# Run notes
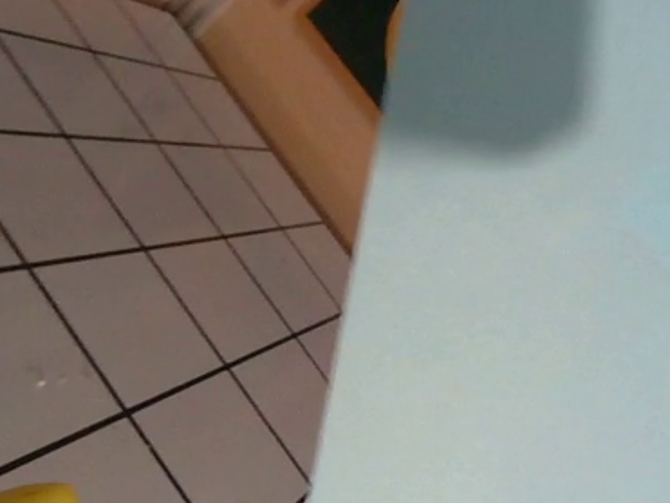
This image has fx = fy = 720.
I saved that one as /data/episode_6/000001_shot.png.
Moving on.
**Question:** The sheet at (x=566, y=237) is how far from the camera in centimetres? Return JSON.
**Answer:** {"value_cm": 13.2}

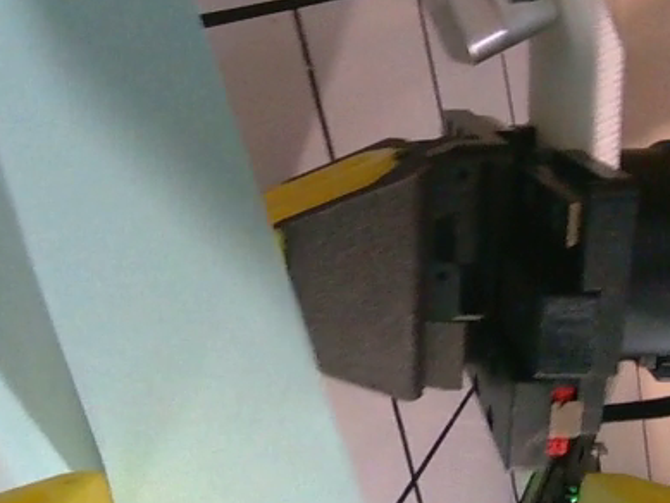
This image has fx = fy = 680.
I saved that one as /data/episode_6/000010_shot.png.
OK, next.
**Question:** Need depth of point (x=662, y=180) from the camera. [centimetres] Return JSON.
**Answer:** {"value_cm": 16.9}

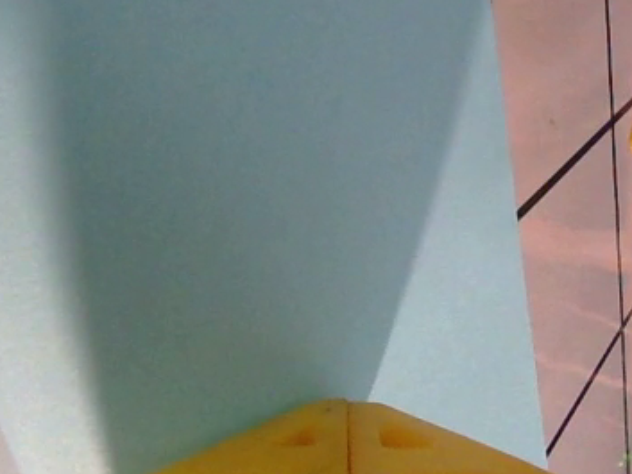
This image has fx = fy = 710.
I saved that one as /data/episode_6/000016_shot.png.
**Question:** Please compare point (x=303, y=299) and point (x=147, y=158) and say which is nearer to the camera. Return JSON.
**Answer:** {"value": "point (x=147, y=158)"}

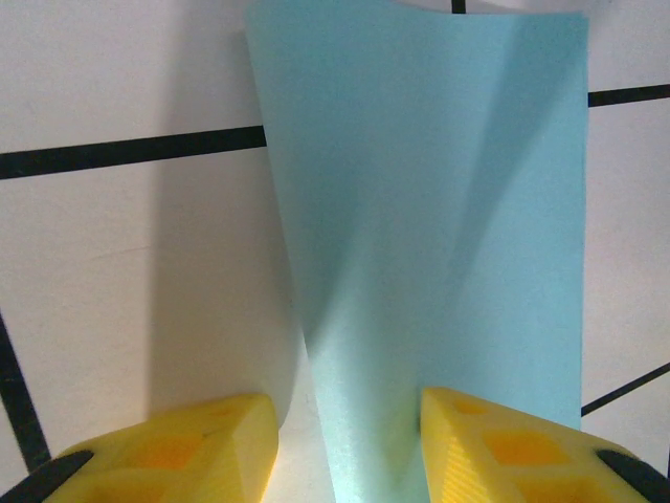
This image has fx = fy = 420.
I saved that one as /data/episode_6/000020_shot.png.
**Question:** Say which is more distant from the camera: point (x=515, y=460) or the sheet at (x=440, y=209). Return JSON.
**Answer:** {"value": "sheet at (x=440, y=209)"}

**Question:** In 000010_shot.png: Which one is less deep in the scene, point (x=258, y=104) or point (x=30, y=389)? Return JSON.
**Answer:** {"value": "point (x=30, y=389)"}

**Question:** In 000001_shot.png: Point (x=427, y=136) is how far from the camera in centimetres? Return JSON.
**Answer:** {"value_cm": 12.7}

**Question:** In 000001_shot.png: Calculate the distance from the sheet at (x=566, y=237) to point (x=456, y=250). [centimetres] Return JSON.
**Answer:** {"value_cm": 2.2}

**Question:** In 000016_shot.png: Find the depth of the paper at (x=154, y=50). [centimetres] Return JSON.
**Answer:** {"value_cm": 11.0}

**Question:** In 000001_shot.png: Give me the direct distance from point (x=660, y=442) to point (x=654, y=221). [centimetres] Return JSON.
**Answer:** {"value_cm": 4.7}

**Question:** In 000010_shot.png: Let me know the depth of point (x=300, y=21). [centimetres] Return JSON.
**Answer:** {"value_cm": 23.6}

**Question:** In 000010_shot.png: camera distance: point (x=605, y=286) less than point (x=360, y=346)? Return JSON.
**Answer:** {"value": true}

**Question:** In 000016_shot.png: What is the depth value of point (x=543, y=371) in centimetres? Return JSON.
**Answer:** {"value_cm": 25.9}

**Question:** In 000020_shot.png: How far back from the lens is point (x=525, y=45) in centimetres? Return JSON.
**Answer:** {"value_cm": 10.0}

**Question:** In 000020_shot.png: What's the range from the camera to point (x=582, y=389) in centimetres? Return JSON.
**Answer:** {"value_cm": 13.6}

